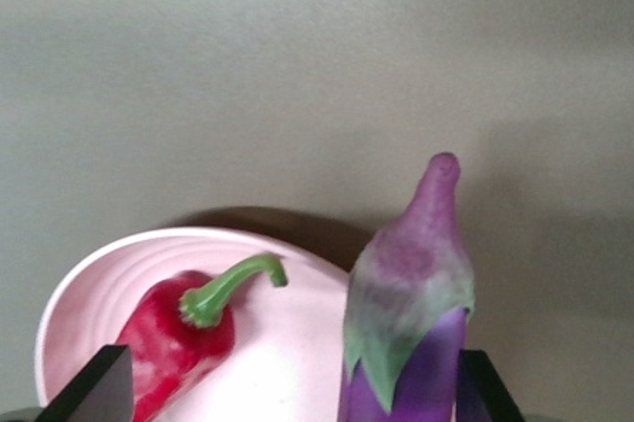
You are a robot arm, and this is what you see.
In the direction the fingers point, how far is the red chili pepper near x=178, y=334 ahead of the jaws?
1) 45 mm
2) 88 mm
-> 1) 45 mm
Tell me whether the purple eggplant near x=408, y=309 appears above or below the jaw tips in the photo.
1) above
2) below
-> 1) above
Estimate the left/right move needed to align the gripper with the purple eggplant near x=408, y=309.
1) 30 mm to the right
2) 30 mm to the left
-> 1) 30 mm to the right
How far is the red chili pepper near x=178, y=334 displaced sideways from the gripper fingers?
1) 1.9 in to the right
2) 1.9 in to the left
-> 2) 1.9 in to the left
